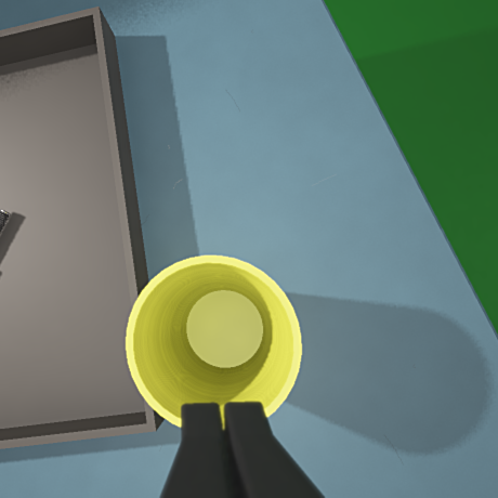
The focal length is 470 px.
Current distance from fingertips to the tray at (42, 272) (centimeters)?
20.7
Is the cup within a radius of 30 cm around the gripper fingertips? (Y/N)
Y
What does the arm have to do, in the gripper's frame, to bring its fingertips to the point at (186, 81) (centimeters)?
0.4 left, then 11.1 up, then 20.8 forward
